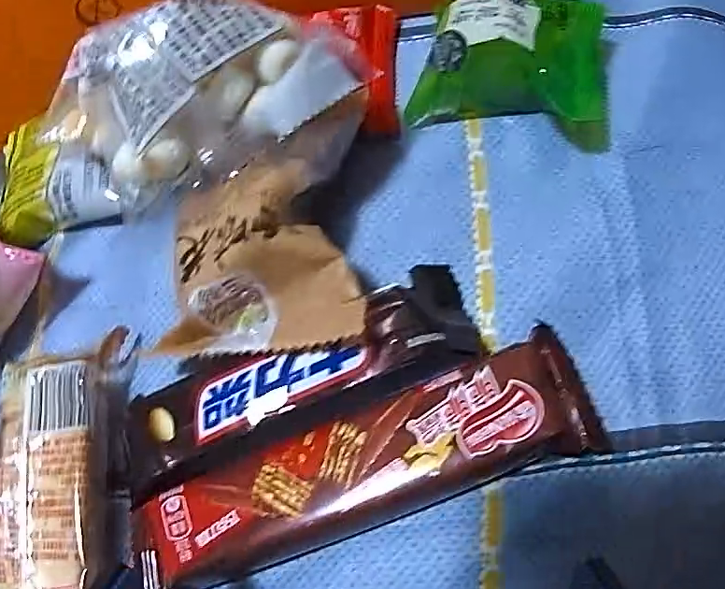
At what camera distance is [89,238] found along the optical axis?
199 millimetres

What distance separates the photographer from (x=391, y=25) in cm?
20.5

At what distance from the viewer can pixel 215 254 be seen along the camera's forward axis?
0.139 meters

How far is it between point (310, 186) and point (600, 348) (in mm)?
88

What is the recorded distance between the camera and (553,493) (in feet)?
0.424

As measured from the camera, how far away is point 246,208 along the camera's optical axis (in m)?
0.140

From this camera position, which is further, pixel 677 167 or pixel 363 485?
pixel 677 167

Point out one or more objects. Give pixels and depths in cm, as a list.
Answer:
- dark chocolate bar (262, 409): 13.6 cm
- green sachet (504, 56): 16.0 cm
- long brown wafer bar (356, 474): 12.9 cm

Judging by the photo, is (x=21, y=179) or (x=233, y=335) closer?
(x=233, y=335)

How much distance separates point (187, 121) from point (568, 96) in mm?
108

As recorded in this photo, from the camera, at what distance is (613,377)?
139mm

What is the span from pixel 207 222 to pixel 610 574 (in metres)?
0.123

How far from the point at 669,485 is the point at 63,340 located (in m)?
0.193

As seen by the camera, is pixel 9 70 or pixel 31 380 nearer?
pixel 31 380

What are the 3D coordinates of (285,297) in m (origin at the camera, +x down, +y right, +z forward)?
(0.001, -0.018, 0.138)

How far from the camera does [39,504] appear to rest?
0.442ft

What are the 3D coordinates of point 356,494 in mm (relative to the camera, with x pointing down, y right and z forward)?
(46, -1, 128)

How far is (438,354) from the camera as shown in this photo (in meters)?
0.138
